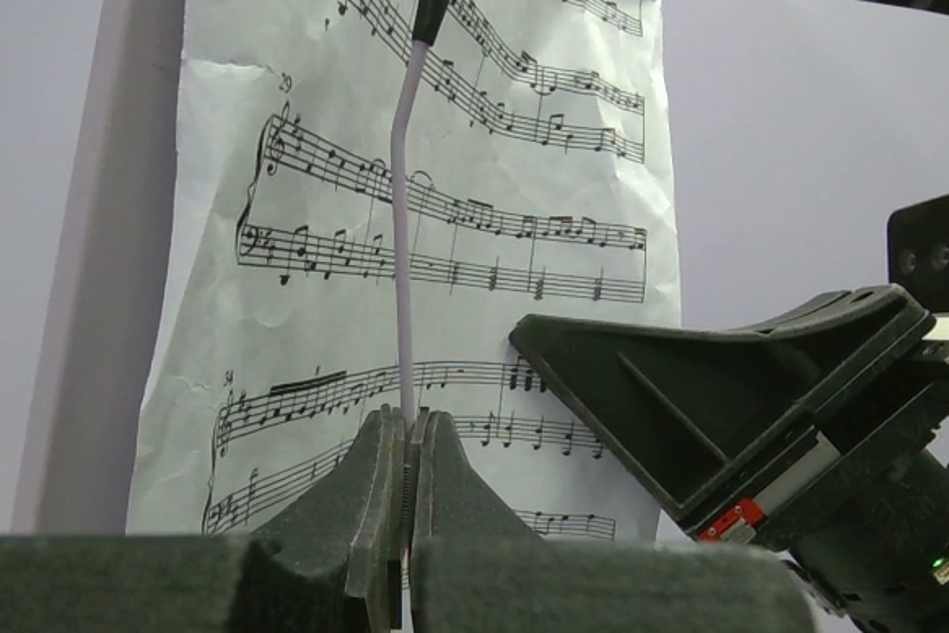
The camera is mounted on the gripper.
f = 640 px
Looking at the image, does the paper at (541,183) sit to the right of the end effector? True or false?
true
Determine if the end effector, advanced 0.15 m along its pointing direction, would still be short of the paper at (541,183). True or false?
false
